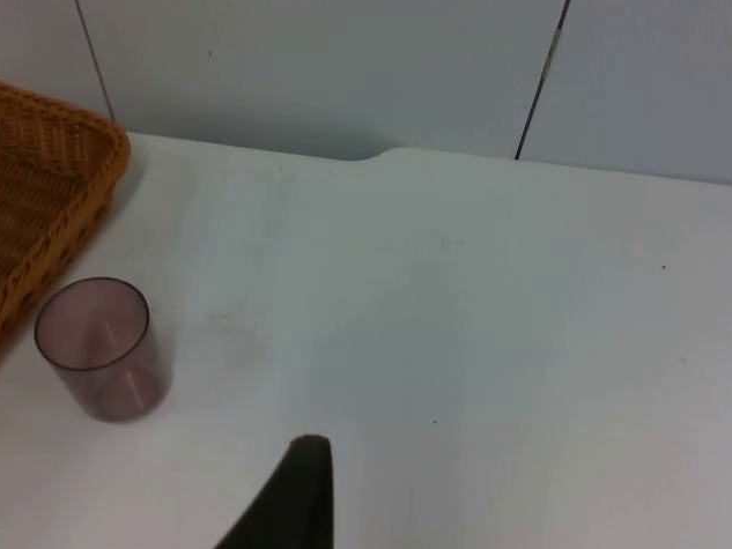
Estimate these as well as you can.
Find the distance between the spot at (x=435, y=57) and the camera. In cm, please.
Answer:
It's about 60.6 cm away.
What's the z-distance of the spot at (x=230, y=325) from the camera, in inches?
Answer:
Depth: 22.0 in.
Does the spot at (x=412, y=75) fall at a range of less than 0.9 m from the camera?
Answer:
Yep
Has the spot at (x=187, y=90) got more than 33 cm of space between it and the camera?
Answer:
Yep
